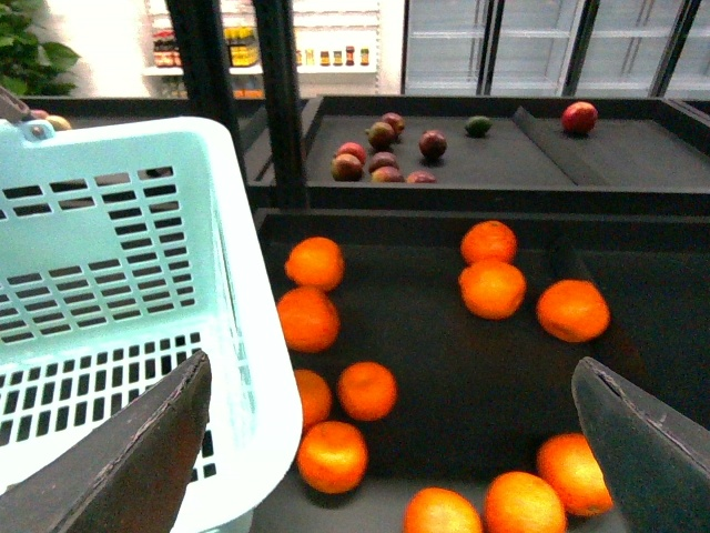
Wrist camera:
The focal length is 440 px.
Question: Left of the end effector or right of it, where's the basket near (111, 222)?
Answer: left

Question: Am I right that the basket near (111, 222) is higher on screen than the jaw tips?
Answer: yes

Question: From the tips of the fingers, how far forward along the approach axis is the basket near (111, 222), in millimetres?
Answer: 238

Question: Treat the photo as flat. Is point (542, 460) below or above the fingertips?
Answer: below

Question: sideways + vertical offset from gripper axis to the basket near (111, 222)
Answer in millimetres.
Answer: left by 198, down by 68

